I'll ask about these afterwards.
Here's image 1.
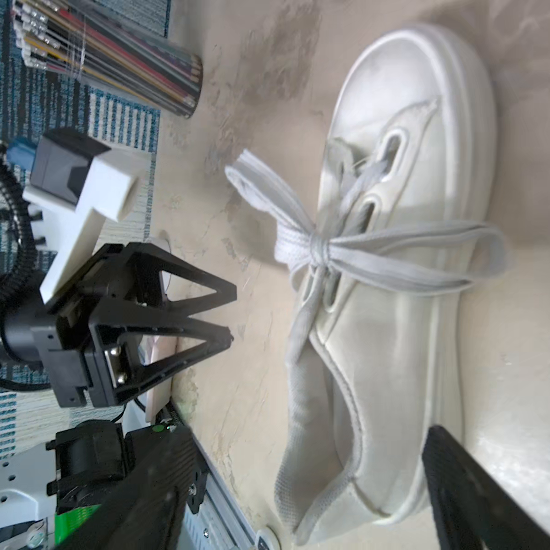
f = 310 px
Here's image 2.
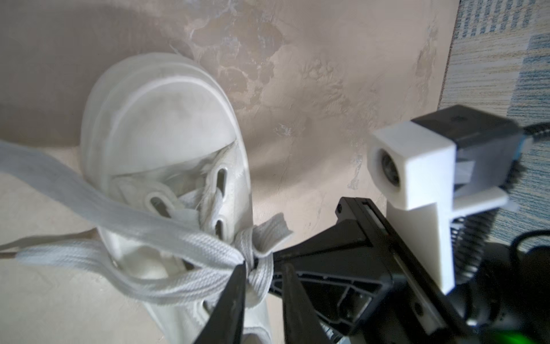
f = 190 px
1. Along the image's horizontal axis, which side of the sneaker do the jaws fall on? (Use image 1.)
left
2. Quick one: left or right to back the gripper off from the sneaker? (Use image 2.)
right
